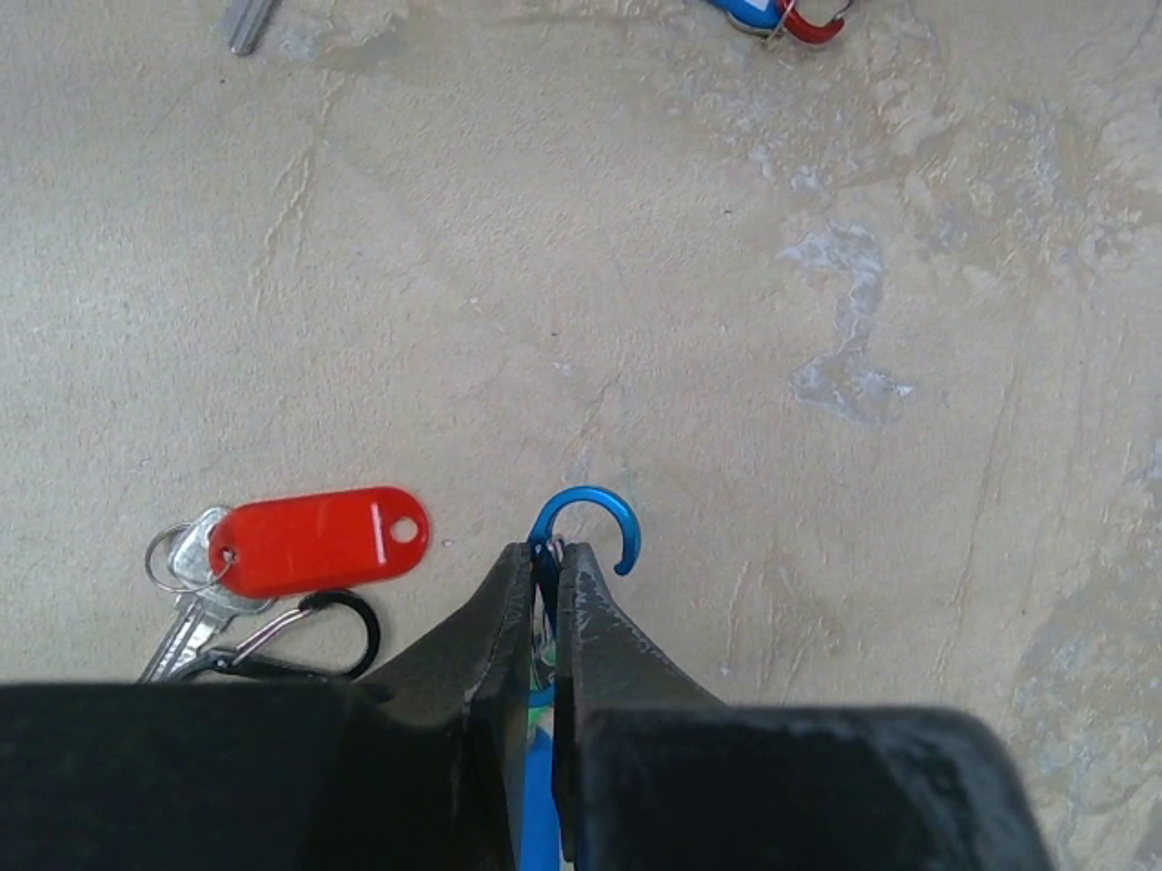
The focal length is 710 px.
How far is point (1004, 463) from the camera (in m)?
0.209
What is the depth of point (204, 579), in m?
0.161
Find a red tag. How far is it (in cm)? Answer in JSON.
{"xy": [329, 539], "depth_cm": 16.5}
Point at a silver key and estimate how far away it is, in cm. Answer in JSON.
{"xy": [207, 608], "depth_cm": 16.1}
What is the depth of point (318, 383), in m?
0.170
